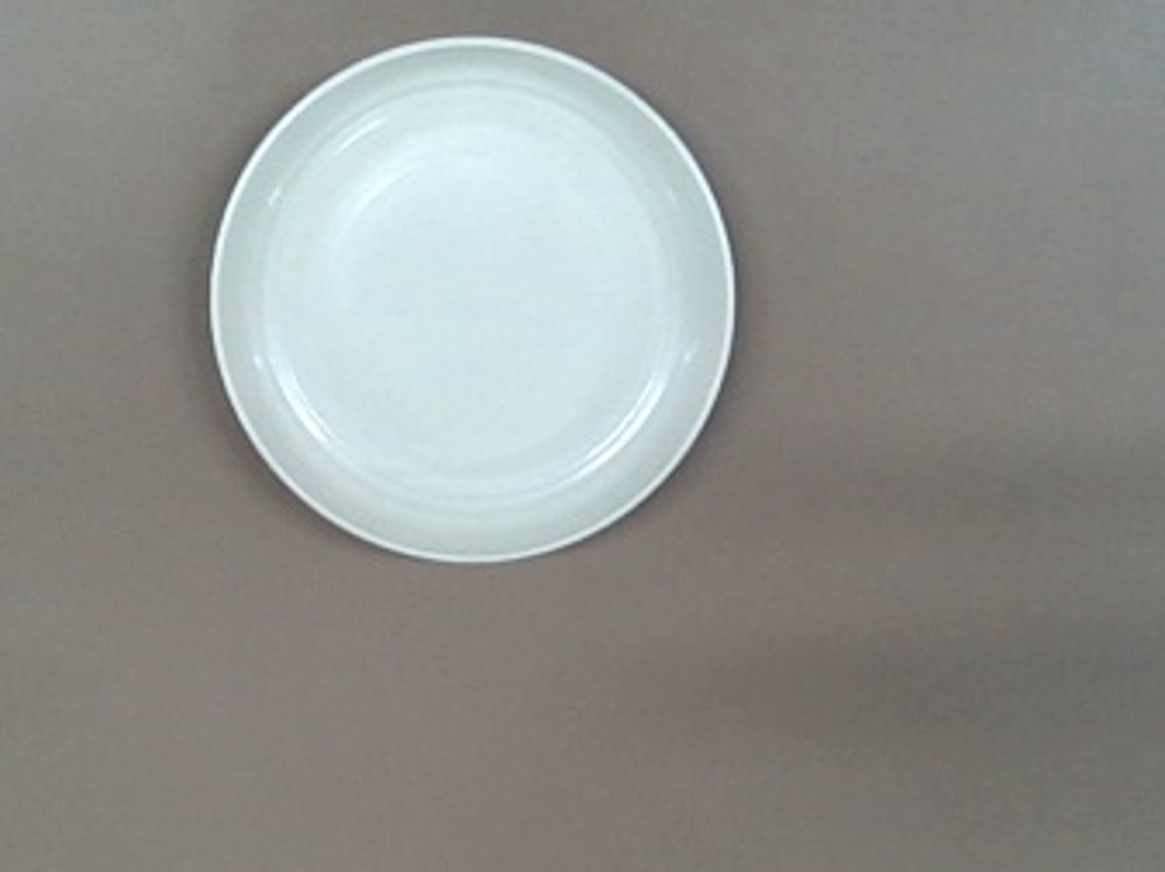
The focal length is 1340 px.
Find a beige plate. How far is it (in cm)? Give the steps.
Location: (473, 305)
Edges: (211, 301), (735, 301)
Span in pixels = 735 - 211 = 524 px
True span ≈ 19.9 cm
Depth = focal length * true span / span in pixels = 1340 * 19.9 / 524 = 50.9 cm
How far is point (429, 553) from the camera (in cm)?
53.4
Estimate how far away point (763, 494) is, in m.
0.552
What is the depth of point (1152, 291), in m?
0.535
